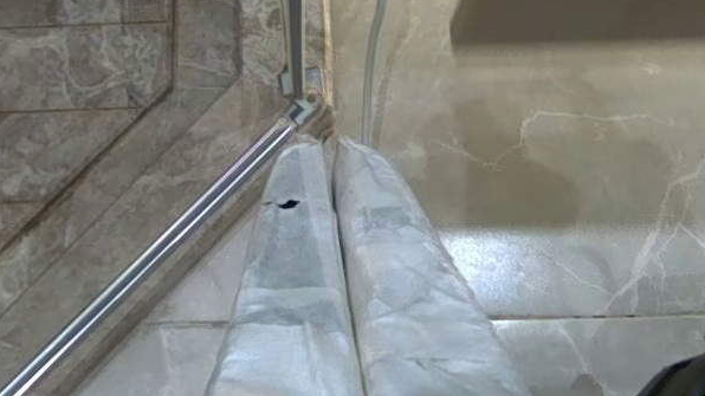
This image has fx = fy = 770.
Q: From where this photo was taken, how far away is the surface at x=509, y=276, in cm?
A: about 61.1 centimetres
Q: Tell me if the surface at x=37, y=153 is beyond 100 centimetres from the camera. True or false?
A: false
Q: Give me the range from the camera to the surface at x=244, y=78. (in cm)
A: about 60.0 centimetres
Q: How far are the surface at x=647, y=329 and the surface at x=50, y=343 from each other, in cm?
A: about 44.5 centimetres
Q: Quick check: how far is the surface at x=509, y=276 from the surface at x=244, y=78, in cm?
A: about 25.6 centimetres
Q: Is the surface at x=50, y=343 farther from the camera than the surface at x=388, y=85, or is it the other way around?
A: the surface at x=388, y=85
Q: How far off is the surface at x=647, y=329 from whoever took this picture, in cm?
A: about 60.8 centimetres
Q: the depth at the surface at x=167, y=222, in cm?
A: about 56.5 centimetres
